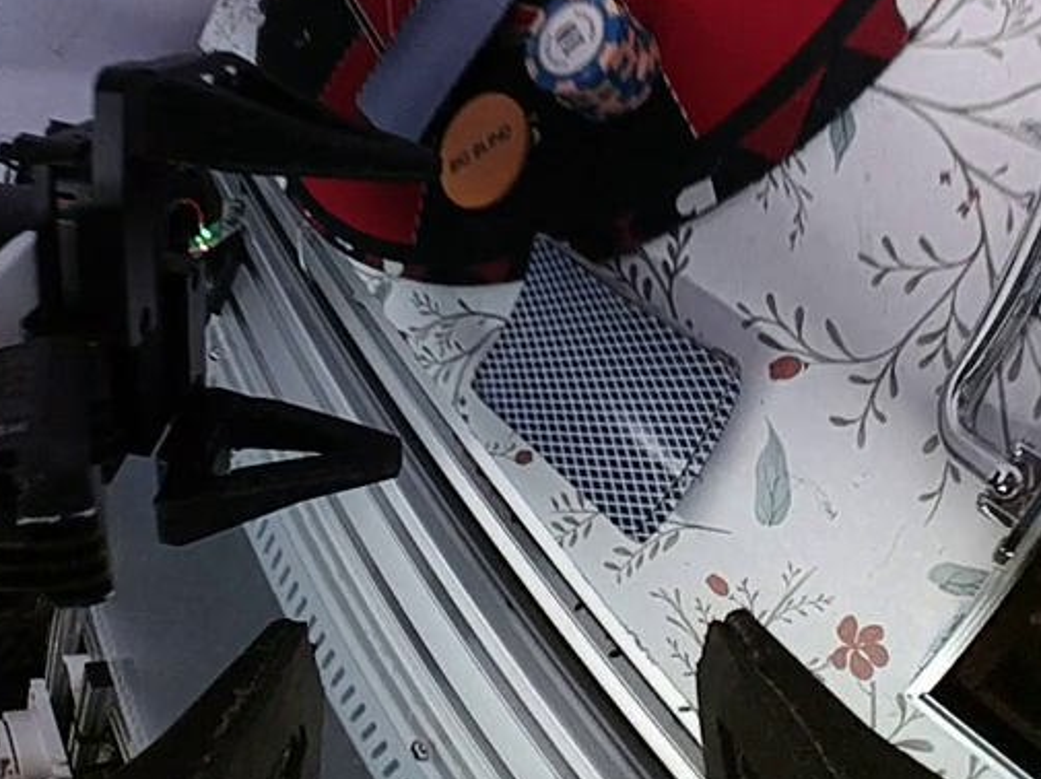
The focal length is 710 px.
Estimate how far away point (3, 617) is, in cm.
255.3
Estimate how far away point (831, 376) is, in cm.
18.4
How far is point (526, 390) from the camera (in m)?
0.24
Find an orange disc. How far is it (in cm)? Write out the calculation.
Location: (489, 137)
Edge pixels: (458, 203), (510, 98)
Span in pixels = √((510 − 458)² + (203 − 98)²) = 117 px
Physical span ≈ 4.8 cm
Depth = focal length × physical span ÷ span in pixels = 710 × 4.8 ÷ 117 = 29.1 cm
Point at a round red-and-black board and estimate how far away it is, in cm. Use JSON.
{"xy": [774, 23], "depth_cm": 20.5}
